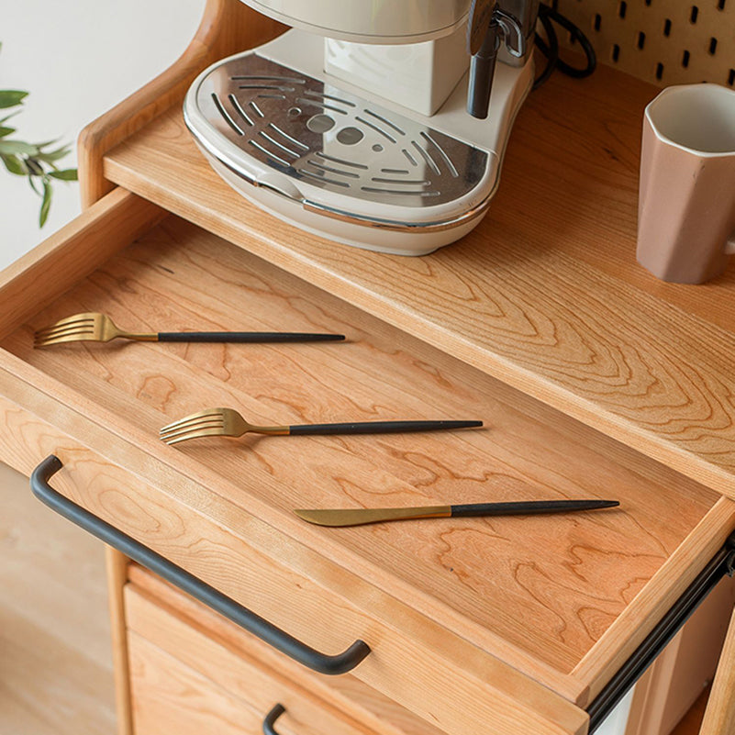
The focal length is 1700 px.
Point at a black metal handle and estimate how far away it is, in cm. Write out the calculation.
Pixel: (190, 581)
Edge pixels: (30, 482), (344, 672)
Apparent size = sqrt((344 - 30)^2 + (672 - 482)^2) = 367 px
True size: about 21.8 cm
Distance from the camera = focal length * true size / apparent size = 1700 * 21.8 / 367 = 101.0 cm
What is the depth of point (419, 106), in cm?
113.1
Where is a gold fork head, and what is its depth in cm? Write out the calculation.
Pixel: (213, 426)
Edge pixels: (161, 429), (286, 426)
Apparent size = sqrt((286 - 161)^2 + (429 - 426)^2) = 125 px
True size: about 7.8 cm
Distance from the camera = focal length * true size / apparent size = 1700 * 7.8 / 125 = 106.1 cm
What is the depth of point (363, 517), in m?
1.021
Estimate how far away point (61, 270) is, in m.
1.145
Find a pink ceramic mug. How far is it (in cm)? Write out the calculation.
Pixel: (687, 183)
Edge pixels: (682, 283), (693, 84)
Apparent size = sqrt((693 - 682)^2 + (283 - 84)^2) = 199 px
True size: about 12.4 cm
Distance from the camera = focal length * true size / apparent size = 1700 * 12.4 / 199 = 105.9 cm
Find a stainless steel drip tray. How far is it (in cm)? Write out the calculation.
Pixel: (333, 149)
Edge pixels: (187, 96), (487, 201)
Apparent size = sqrt((487 - 187)^2 + (201 - 96)^2) = 318 px
True size: about 20.6 cm
Distance from the camera = focal length * true size / apparent size = 1700 * 20.6 / 318 = 110.1 cm
